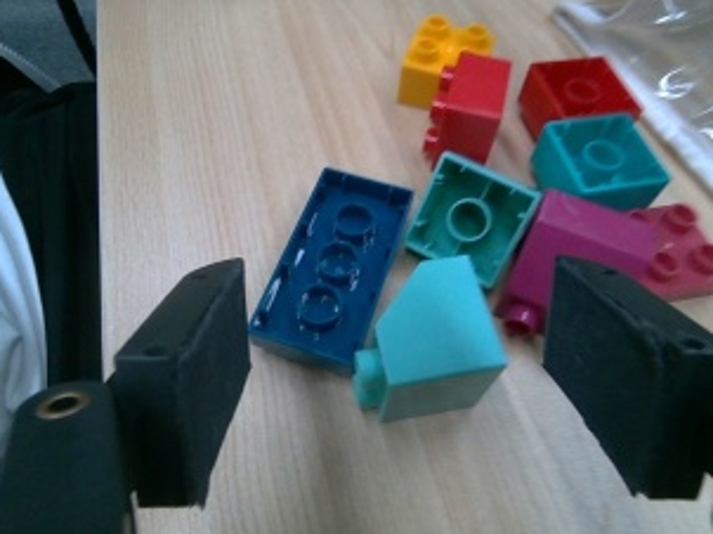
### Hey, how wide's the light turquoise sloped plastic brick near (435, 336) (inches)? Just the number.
1.3

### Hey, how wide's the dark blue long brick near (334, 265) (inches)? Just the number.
1.2

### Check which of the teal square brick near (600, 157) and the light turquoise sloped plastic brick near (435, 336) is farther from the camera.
teal square brick

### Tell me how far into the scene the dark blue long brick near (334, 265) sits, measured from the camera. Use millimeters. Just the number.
159

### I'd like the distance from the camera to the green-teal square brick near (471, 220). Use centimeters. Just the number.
16.7

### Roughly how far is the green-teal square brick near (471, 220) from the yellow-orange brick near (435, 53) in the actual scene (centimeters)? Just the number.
7.2

